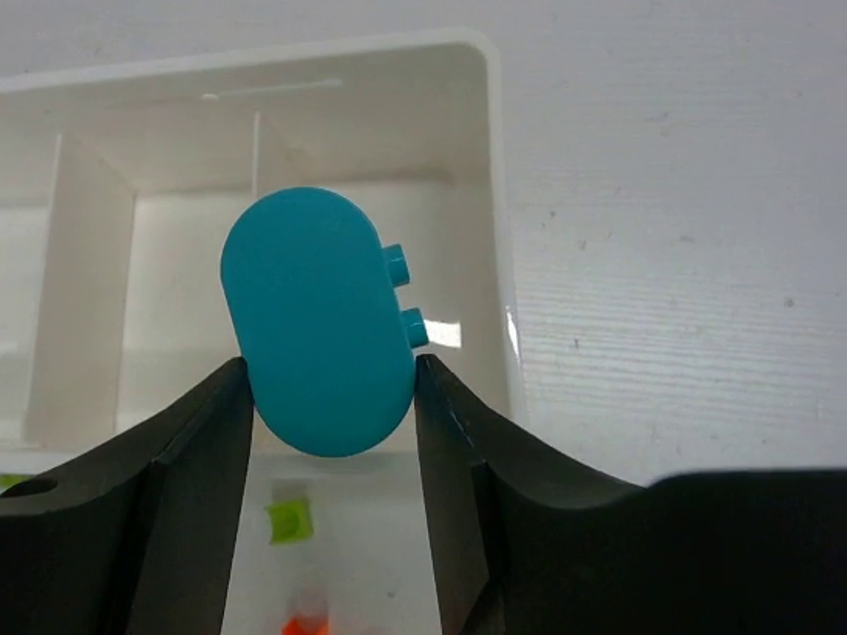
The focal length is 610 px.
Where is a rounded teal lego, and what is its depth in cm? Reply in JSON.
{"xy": [326, 336], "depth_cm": 13.8}
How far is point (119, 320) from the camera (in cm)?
29.1
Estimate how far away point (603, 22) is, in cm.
29.3
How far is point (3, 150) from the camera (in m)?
0.268
